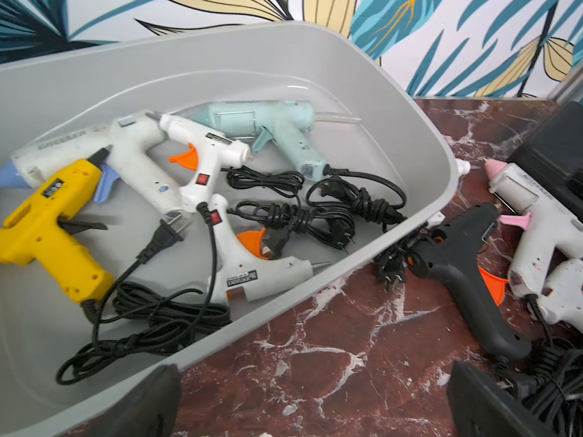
Input: To tow the black glue gun near x=467, y=265 closer to the centre of the photo, which side of it should the rope be tied to, right or left?
Output: left
Input: For someone facing the lens head-on, which arm, right or left, could reach the black glue gun near x=467, y=265 without crossing their body?
Output: left
Input: If this photo were rotated a quarter turn clockwise, which part would the pink trigger near x=517, y=221 end up in, top or bottom?
Output: bottom
